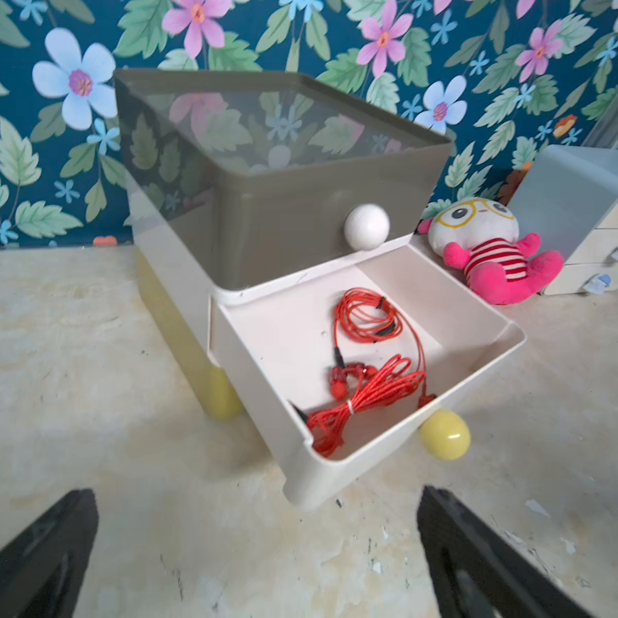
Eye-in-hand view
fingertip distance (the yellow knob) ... 16.1 cm.
